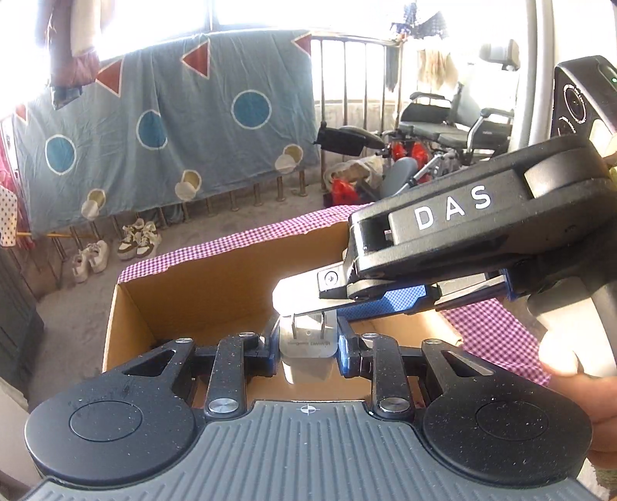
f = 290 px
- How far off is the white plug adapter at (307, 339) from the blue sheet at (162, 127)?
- I'd say 1432 millimetres.
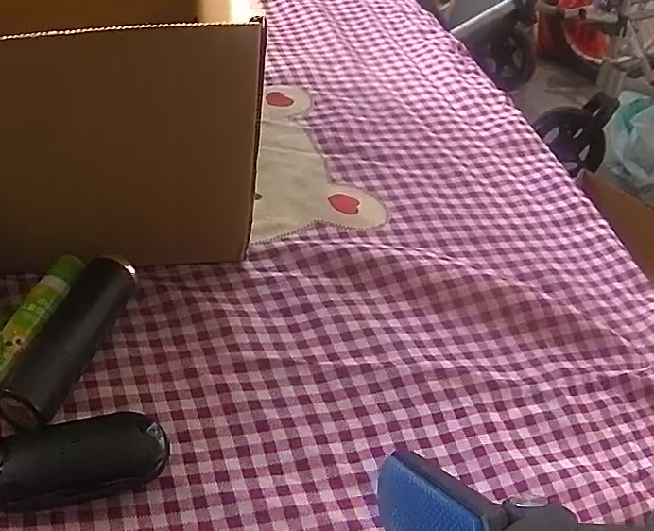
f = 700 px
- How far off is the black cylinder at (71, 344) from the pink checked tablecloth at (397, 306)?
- I'd say 135 millimetres.
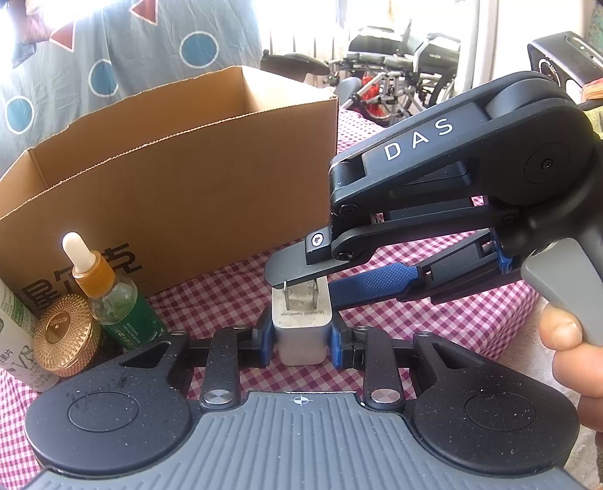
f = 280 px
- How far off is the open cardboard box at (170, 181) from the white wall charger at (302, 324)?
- I'd say 103 millimetres.
